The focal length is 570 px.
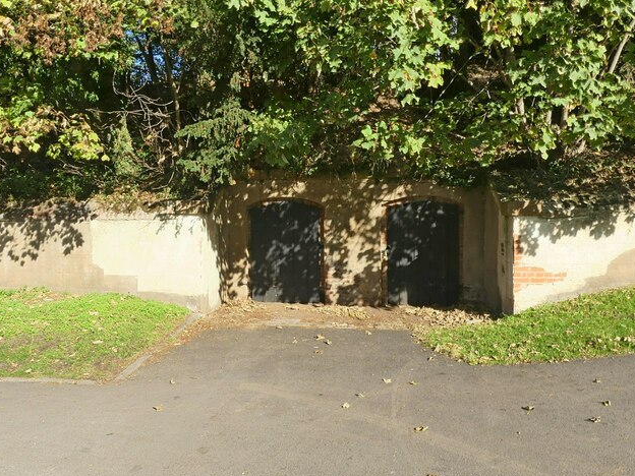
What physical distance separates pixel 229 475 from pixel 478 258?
7.76 m

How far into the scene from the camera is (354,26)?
8062mm

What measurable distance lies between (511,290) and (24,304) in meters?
8.20

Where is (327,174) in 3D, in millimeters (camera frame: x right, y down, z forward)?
(189, -1245, 11239)

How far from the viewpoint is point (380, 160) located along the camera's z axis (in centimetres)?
1069

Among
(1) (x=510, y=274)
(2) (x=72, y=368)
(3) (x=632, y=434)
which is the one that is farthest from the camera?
(1) (x=510, y=274)

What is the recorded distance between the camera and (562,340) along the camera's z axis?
7.69m

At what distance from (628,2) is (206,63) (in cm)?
619

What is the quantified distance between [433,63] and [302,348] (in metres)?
4.49

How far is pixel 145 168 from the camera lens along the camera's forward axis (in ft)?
36.2

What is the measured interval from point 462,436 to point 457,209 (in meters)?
6.64

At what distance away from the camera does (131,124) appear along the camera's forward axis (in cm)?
1139

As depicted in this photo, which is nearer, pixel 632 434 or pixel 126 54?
pixel 632 434

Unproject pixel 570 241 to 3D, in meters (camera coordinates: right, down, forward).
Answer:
(4.07, 0.06, 9.27)

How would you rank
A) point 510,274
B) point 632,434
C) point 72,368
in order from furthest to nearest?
point 510,274
point 72,368
point 632,434

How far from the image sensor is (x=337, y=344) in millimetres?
8632

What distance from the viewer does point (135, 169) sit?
34.6ft

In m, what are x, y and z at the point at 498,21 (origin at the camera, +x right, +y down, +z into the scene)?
(2.41, -2.88, 7.65)

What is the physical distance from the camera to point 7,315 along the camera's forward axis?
9.17 meters

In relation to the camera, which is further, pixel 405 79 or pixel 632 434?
pixel 405 79

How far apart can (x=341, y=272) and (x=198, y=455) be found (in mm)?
6757

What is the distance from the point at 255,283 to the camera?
38.7ft

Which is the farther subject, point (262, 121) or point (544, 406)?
point (262, 121)
